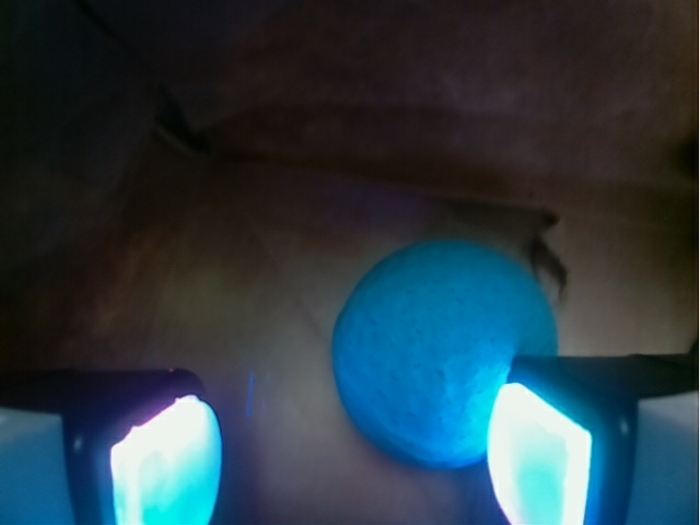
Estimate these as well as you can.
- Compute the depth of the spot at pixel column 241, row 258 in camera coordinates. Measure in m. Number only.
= 0.094
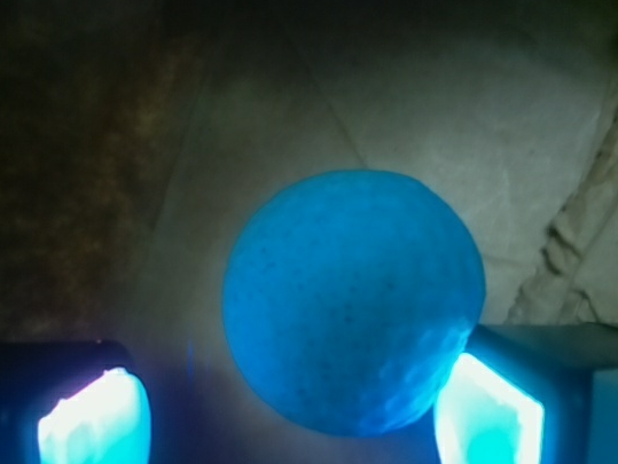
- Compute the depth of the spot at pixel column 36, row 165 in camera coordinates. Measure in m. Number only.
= 0.073
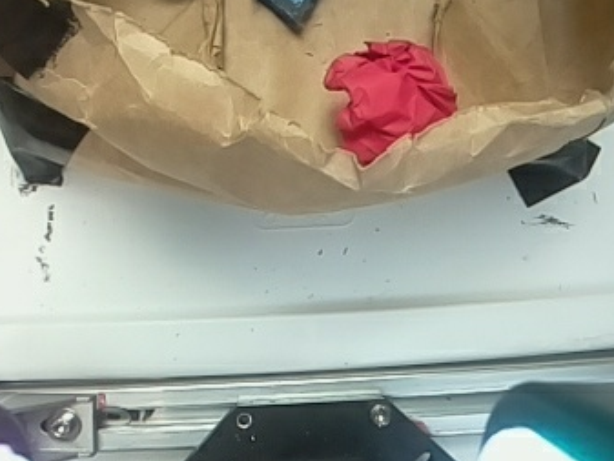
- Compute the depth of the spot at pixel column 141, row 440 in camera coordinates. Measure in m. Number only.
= 0.274
